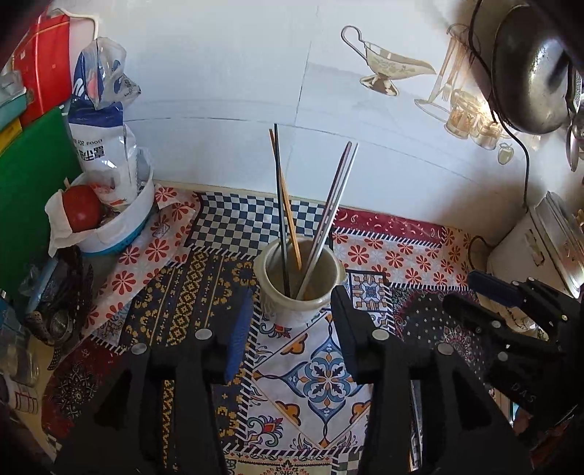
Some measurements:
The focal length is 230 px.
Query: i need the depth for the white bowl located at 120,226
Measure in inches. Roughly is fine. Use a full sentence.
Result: Measured from the camera, the white bowl located at 120,226 is 9 in away.
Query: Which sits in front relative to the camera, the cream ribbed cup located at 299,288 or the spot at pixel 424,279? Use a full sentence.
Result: Between the cream ribbed cup located at 299,288 and the spot at pixel 424,279, the one that comes first in depth is the cream ribbed cup located at 299,288.
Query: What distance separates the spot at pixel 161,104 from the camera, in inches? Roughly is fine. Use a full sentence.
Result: The estimated depth of the spot at pixel 161,104 from the camera is 10 in.
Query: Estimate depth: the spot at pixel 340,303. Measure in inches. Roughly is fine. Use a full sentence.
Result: From where the picture was taken, the spot at pixel 340,303 is about 4 in away.
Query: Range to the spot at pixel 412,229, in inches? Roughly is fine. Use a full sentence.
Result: The z-distance from the camera to the spot at pixel 412,229 is 16 in.
